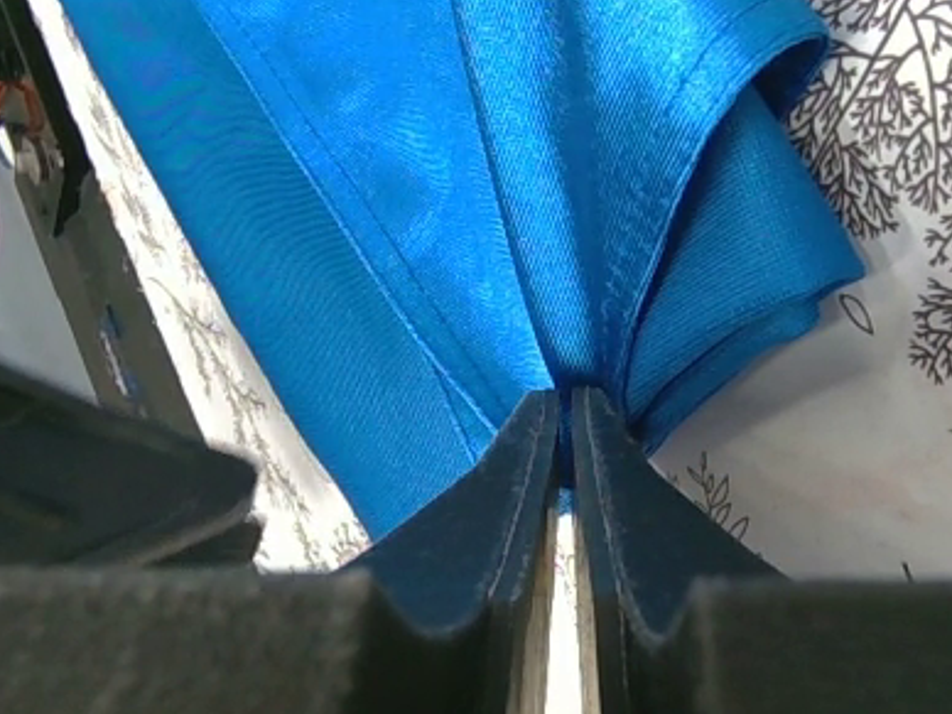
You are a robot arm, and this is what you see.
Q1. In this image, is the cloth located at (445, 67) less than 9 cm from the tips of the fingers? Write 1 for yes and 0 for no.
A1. 1

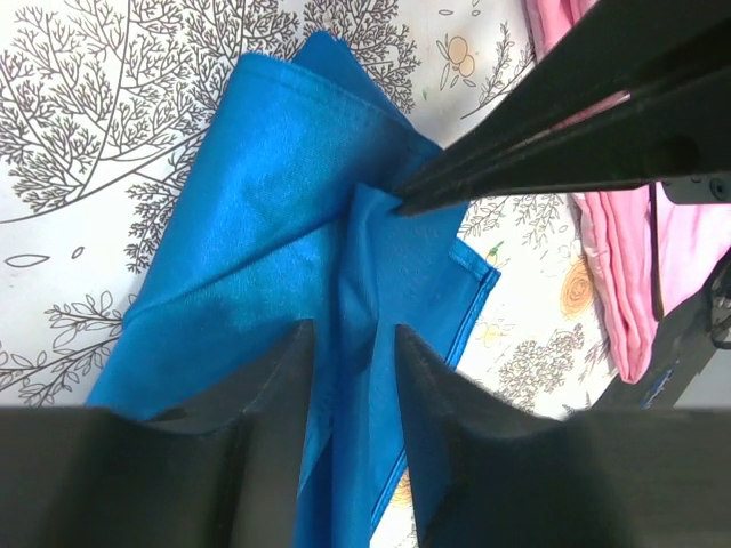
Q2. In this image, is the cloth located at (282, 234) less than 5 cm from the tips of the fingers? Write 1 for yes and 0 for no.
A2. 1

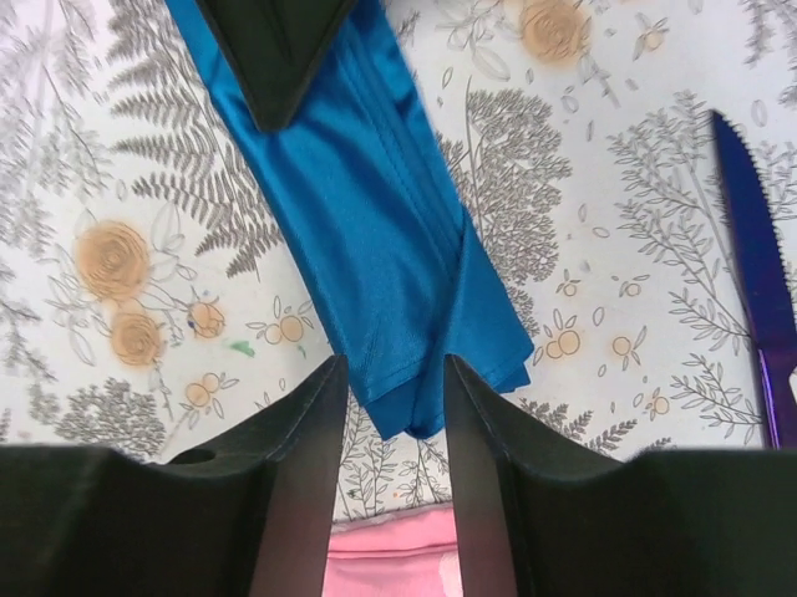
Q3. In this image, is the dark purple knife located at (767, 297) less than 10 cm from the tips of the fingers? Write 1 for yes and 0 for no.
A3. 0

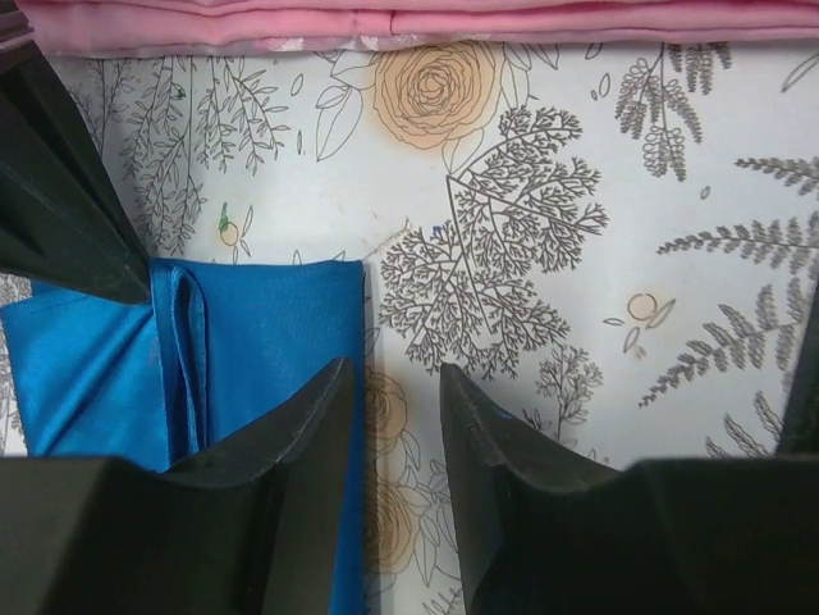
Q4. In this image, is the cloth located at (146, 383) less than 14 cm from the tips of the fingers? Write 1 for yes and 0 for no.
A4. 1

